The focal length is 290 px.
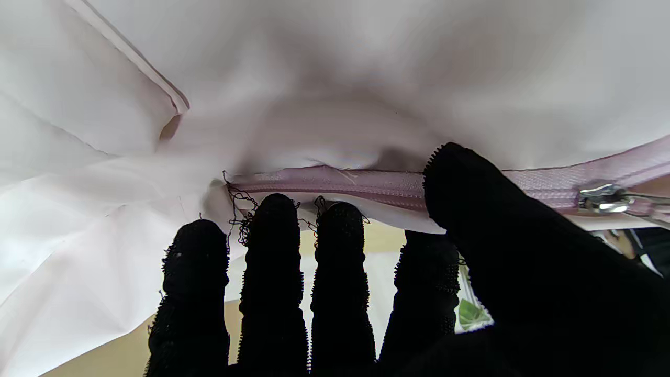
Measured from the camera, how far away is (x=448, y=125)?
0.108 meters

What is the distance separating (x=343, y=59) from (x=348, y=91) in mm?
12

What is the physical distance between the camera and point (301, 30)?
0.270 ft

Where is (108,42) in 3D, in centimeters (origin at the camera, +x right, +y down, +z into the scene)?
(-6.6, -4.3, 8.4)

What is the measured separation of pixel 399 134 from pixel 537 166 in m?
0.059

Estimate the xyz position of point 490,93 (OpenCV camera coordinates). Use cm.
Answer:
(5.5, -3.2, 9.7)

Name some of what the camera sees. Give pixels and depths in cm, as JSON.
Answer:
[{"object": "zipper", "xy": [366, 183], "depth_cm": 11.7}, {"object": "metal slider", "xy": [602, 198], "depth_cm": 11.1}]

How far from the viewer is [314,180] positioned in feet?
0.402

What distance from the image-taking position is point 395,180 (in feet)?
0.371

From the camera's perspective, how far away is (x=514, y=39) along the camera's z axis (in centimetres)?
8.5

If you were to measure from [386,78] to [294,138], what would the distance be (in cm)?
4.1

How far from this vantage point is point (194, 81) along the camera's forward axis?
97 millimetres

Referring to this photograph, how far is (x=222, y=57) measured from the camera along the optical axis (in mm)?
89

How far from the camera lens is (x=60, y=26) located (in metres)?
0.076

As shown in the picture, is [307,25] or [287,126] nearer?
[307,25]

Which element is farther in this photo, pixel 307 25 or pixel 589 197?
pixel 589 197

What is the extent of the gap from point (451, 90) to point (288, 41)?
0.186 feet
